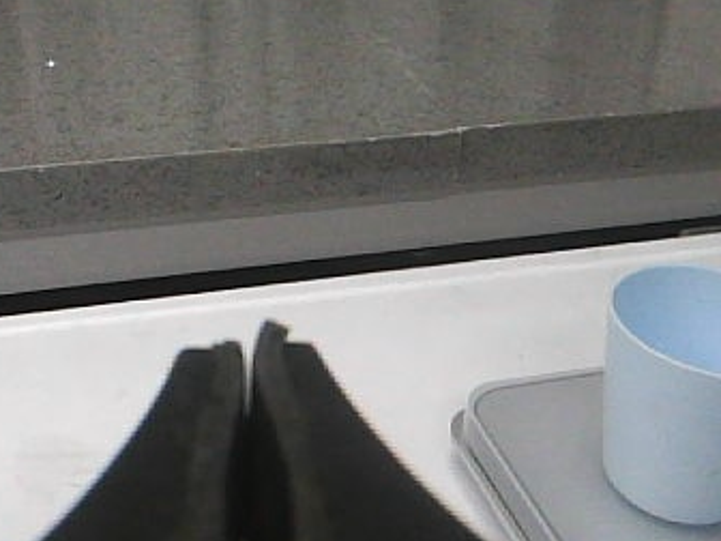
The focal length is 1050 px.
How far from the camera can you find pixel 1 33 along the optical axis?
0.731 meters

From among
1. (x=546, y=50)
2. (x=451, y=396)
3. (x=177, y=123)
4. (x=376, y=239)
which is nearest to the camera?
(x=451, y=396)

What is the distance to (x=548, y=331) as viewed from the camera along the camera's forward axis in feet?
2.049

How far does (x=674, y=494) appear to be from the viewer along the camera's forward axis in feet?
1.427

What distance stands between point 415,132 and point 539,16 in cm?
25.1

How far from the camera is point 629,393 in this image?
42.2 cm

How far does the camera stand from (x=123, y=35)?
0.737 meters

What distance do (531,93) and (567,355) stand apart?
17.5 centimetres

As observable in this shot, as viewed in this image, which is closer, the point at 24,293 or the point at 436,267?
the point at 24,293

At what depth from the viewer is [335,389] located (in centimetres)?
11.0

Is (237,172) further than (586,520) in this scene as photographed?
Yes

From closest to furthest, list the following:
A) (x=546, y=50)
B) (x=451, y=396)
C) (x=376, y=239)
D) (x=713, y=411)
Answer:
1. (x=713, y=411)
2. (x=451, y=396)
3. (x=376, y=239)
4. (x=546, y=50)

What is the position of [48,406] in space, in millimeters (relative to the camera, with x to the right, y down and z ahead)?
(-160, 70, 537)

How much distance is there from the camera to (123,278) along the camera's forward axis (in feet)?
2.029

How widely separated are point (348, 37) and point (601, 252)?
23.1cm

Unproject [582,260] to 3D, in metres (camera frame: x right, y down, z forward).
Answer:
(0.141, -0.007, 0.696)

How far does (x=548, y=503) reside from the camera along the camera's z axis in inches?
17.82

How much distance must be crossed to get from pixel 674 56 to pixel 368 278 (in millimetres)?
273

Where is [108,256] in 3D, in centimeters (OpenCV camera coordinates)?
(-14.7, -0.7, 60.7)

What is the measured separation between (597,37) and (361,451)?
2.377ft

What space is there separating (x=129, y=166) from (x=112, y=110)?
0.070 metres

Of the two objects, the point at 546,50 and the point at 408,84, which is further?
the point at 546,50

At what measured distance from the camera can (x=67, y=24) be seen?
2.477 feet
